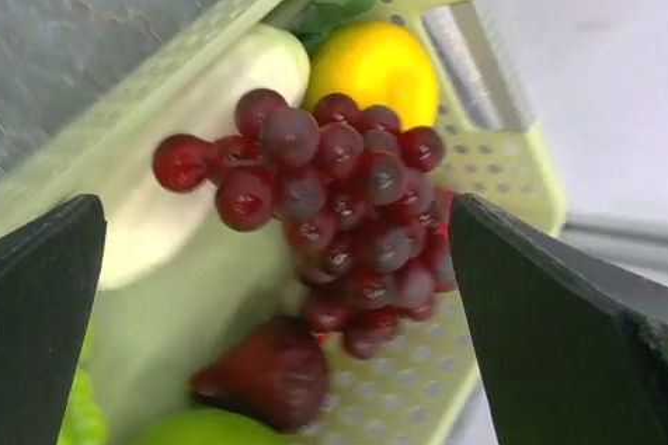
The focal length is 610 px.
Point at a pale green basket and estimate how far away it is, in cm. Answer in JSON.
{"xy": [167, 322], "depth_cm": 27.8}
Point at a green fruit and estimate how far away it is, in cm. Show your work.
Location: (204, 438)
Edges: (136, 439), (285, 439)
Apparent size = 285 - 136 = 149 px
Physical size ≈ 6.0 cm
Depth = focal length × physical size / apparent size = 610 × 6.0 / 149 = 24.6 cm
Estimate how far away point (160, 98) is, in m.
0.185
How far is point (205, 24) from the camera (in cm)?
24.9
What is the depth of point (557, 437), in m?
0.091
